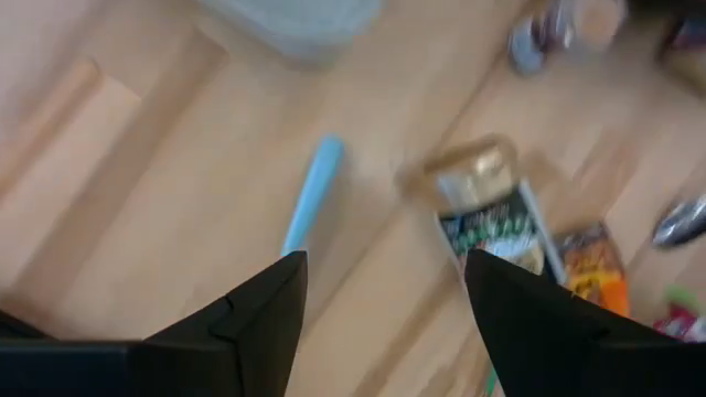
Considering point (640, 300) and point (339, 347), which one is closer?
point (339, 347)

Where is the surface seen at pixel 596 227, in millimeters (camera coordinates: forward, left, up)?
(270, -183, -20)

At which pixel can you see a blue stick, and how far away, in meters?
(311, 192), 0.222 meters

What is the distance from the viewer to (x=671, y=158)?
0.908 feet

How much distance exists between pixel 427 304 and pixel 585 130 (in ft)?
0.567

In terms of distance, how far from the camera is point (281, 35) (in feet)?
0.714

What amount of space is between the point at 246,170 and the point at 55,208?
111 mm

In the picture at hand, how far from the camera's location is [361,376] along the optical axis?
253 mm

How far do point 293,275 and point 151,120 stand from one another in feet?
0.577

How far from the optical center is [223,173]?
0.725 ft

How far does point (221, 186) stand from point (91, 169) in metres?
0.074

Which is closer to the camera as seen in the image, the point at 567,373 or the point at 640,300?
the point at 567,373

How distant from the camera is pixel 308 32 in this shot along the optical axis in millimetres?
220

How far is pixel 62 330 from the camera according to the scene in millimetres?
215

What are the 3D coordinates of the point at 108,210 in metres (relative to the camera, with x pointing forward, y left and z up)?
(0.212, 0.148, -0.005)

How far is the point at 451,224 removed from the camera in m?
0.207

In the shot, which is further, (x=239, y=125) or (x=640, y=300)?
(x=640, y=300)

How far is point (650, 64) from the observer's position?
0.264 metres
